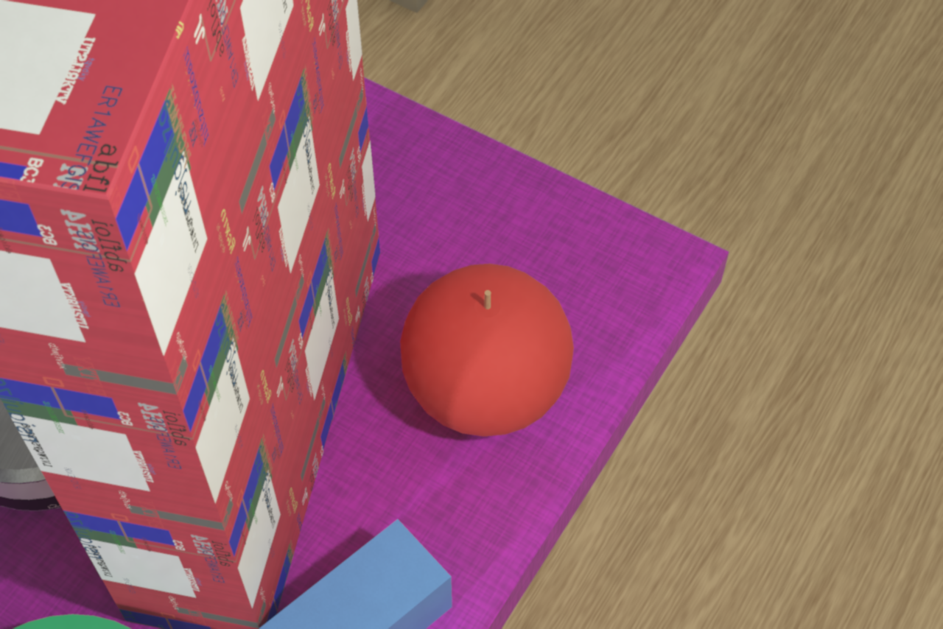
Pixel (255, 107) sits 16.9 inches from the camera.
The 3D distance between pixel (255, 107) and pixel (469, 242) comes to 10.4 inches.
Taking pixel (334, 328) as the reference, pixel (914, 503) is farther away by 38.5 inches.
Seen from the camera, pixel (104, 462) lies at a depth of 17.8 inches.
Relative to the camera, pixel (469, 242) sits at a depth of 26.9 inches.
